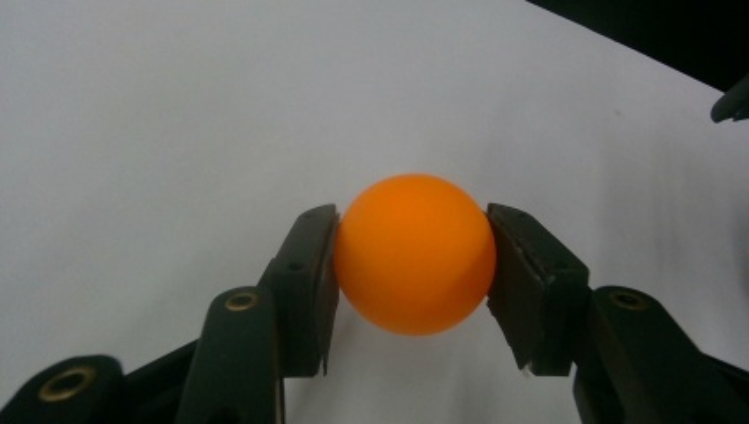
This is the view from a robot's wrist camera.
In this image, is the orange ball narrower than 5 centimeters? Return a boolean.
=> True
